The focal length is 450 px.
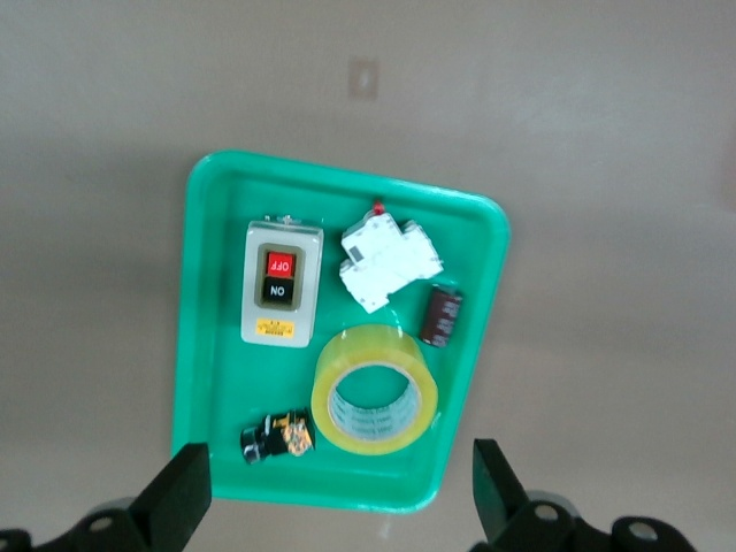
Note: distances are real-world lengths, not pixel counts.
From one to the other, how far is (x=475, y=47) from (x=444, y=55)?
25mm

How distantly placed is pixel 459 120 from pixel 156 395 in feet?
1.229

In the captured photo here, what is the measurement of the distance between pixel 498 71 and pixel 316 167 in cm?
16.6

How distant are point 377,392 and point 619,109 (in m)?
0.334

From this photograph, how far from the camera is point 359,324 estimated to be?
0.419m

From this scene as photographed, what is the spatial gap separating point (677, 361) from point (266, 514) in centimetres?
46.6

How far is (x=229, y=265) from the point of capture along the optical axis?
1.279 ft

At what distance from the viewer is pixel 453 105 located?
36.3cm

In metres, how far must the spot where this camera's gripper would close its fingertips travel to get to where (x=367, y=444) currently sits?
0.256

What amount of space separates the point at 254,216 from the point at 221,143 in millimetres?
64

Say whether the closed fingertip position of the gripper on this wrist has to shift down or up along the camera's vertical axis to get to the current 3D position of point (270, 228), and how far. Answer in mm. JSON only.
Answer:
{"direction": "up", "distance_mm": 102}

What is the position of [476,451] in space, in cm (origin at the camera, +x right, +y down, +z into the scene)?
(3.3, 5.4, 14.2)

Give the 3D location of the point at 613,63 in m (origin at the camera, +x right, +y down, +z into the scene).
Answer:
(0.198, -0.178, 0.361)

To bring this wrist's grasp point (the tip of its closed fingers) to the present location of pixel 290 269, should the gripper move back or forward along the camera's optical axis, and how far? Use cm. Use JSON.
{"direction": "forward", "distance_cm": 17.9}

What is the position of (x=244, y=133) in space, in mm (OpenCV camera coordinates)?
(-103, -119, 358)

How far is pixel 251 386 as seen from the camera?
43.1 cm

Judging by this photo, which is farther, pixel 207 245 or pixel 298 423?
pixel 298 423

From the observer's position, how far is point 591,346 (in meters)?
0.445

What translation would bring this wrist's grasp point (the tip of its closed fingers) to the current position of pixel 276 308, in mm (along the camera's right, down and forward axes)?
(-65, -40, 188)

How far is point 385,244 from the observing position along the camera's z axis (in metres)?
0.360

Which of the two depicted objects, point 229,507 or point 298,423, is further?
point 229,507

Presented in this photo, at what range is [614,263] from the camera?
1.371 feet

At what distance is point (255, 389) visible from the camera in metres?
0.432

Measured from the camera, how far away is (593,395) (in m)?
0.463

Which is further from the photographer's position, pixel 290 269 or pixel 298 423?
pixel 298 423

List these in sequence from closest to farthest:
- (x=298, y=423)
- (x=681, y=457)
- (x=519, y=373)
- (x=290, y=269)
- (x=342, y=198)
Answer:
1. (x=290, y=269)
2. (x=342, y=198)
3. (x=298, y=423)
4. (x=519, y=373)
5. (x=681, y=457)

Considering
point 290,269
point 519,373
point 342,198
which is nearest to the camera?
point 290,269
